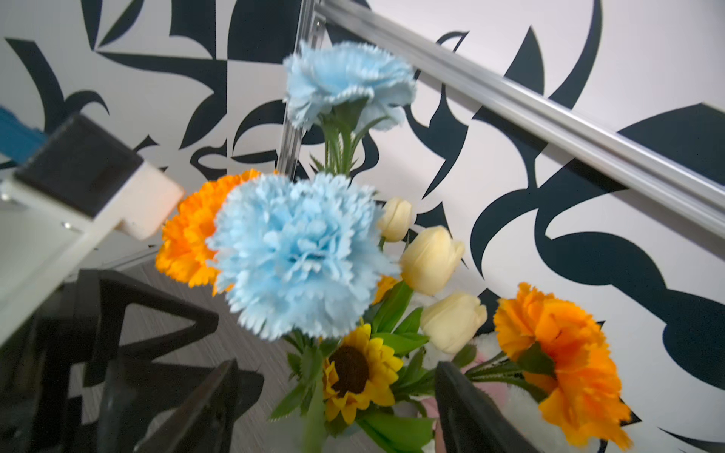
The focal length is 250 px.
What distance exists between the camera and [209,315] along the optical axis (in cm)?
19.4

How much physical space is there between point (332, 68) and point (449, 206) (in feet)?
1.155

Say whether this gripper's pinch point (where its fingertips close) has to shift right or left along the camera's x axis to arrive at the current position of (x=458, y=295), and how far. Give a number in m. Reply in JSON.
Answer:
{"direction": "right", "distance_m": 0.075}

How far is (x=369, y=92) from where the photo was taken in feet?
0.381

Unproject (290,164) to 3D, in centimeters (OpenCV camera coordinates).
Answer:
(-14.3, -14.6, 61.6)

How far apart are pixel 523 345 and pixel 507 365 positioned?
15 millimetres

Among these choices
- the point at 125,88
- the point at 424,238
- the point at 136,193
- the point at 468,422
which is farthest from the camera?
the point at 125,88

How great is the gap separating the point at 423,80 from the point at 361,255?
1.228ft

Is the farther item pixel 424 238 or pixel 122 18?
pixel 122 18

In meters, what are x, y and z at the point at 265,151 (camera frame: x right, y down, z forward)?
(-0.186, -0.158, 0.562)

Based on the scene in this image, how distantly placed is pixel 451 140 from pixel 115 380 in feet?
1.356

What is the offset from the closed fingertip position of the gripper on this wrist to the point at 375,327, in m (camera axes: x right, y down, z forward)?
(0.019, 0.021, 0.100)

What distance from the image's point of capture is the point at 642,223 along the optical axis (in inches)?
10.93

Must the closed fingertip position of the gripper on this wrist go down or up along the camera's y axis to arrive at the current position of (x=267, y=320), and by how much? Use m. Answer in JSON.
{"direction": "up", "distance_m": 0.024}

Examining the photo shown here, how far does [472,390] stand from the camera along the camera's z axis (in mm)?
74

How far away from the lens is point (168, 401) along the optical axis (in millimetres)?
100

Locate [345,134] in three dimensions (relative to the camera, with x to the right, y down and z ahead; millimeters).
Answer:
(-2, -46, 134)

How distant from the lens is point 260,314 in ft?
0.256

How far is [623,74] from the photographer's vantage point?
25.1 cm

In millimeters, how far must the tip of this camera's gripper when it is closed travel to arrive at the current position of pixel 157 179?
113

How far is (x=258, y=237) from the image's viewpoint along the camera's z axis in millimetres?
86

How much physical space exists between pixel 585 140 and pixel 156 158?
0.585 meters

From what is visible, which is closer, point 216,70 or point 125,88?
point 125,88

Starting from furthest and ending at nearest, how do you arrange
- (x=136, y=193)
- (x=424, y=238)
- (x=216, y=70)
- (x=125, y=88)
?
(x=216, y=70) → (x=125, y=88) → (x=424, y=238) → (x=136, y=193)

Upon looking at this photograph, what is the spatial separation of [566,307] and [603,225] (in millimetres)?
253

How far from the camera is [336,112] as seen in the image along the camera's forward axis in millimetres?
124

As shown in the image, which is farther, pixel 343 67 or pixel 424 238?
pixel 424 238
